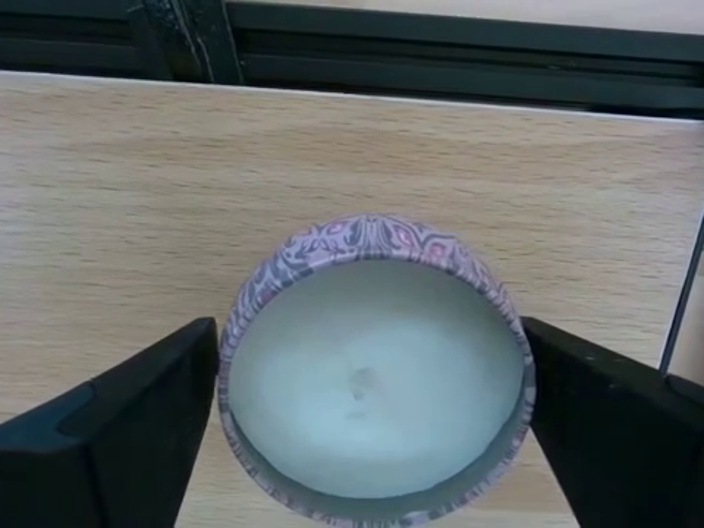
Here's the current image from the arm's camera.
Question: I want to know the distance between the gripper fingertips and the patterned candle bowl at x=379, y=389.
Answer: 1.7cm

